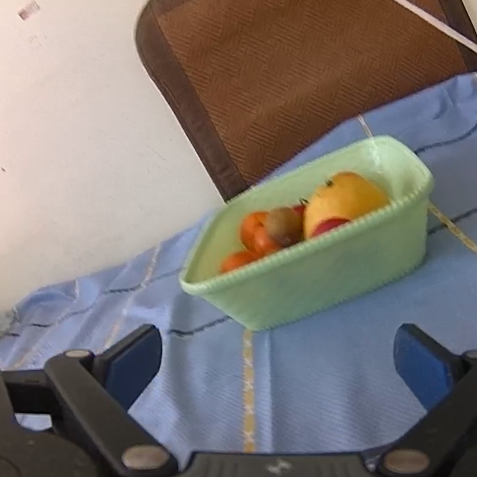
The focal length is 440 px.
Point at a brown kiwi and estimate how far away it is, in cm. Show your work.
Position in the image: (284, 224)
Opposite edges: (268, 233), (301, 219)
Apparent size = √((301 - 268)² + (233 - 219)²) = 36 px
True size ≈ 2.5 cm
Distance from the camera = focal length × true size / apparent size = 440 × 2.5 / 36 = 30.6 cm
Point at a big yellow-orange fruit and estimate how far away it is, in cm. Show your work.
Position in the image: (346, 195)
Opposite edges: (303, 215), (374, 183)
Apparent size = √((374 - 303)² + (215 - 183)²) = 78 px
True size ≈ 5.2 cm
Distance from the camera = focal length × true size / apparent size = 440 × 5.2 / 78 = 29.3 cm
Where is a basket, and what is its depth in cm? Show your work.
Position in the image: (360, 256)
Opposite edges: (186, 291), (432, 187)
Apparent size = √((432 - 186)² + (291 - 187)²) = 267 px
True size ≈ 15.7 cm
Distance from the camera = focal length × true size / apparent size = 440 × 15.7 / 267 = 25.9 cm
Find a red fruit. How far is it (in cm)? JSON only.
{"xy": [326, 224], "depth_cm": 25.9}
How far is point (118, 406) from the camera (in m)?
0.070
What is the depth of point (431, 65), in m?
0.498
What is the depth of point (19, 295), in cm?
63.5
